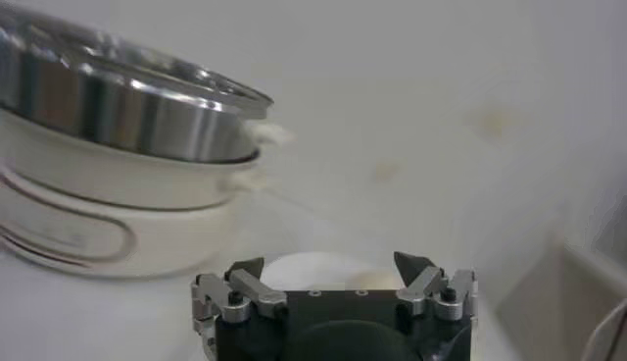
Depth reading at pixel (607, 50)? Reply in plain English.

Around 57.1 centimeters.

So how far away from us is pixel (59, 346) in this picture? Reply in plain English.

Depth: 24.6 centimeters.

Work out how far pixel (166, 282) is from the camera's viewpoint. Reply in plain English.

35.5 centimeters.

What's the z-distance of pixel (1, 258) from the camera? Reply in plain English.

Pixel (1, 258) sits about 27.9 centimeters away.

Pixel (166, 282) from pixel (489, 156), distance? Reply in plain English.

My estimate is 60.4 centimeters.

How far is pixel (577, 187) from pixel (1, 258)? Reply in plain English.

Roughly 86.1 centimeters.

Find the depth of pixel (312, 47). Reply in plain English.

60.7 centimeters or so.

